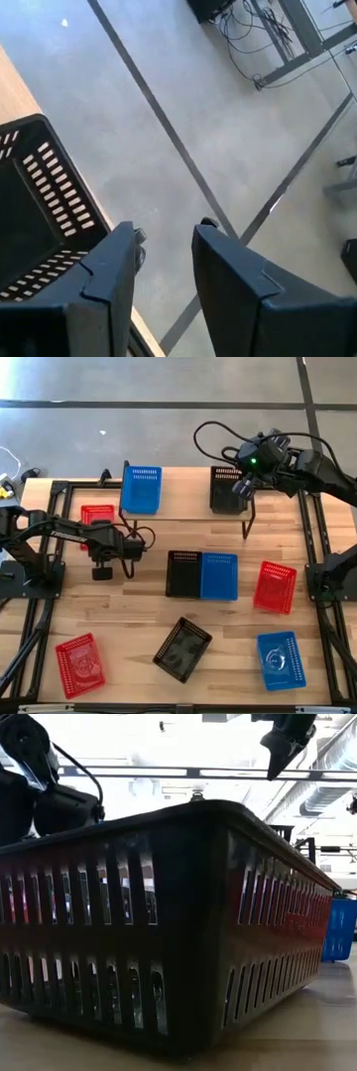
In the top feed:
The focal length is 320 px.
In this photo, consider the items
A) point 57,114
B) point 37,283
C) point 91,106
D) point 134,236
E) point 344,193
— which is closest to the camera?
point 134,236

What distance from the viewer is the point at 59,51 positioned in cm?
158.1

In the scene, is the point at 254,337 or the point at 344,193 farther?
the point at 344,193

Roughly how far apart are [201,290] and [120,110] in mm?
1746

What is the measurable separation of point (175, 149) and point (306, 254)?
150.3 cm

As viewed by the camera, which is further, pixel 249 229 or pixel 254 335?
pixel 249 229

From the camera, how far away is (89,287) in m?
0.060

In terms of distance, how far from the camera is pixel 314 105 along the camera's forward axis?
12.580 ft

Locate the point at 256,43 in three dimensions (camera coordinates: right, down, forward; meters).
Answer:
(0.725, -1.275, 3.160)

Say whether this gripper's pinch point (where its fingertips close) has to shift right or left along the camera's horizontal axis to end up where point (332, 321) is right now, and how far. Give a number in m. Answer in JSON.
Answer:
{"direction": "right", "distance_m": 0.025}

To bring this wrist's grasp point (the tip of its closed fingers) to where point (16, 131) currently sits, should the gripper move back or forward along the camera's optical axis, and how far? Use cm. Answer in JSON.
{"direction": "forward", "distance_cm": 10.9}

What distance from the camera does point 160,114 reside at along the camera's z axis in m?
1.988

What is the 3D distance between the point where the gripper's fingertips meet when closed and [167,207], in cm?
170.5

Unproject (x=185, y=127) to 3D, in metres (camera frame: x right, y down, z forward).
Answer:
(0.042, -0.333, 2.118)

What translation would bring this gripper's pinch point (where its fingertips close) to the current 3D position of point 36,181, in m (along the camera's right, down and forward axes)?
(-0.113, -0.017, 0.143)

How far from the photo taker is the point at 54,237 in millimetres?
258

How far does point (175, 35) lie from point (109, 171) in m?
1.301

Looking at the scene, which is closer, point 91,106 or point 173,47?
point 91,106

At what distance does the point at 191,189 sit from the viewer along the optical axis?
199.6 cm

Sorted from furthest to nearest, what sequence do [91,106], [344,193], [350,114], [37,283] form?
1. [350,114]
2. [344,193]
3. [91,106]
4. [37,283]

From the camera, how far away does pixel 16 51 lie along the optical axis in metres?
1.404

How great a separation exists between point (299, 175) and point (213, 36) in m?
1.450

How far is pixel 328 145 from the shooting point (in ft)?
12.289

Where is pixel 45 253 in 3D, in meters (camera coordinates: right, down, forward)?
(-0.109, 0.061, 0.250)

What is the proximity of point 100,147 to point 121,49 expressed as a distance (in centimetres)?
70.2

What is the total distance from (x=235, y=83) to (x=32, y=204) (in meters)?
2.689

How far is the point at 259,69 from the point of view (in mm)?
3127
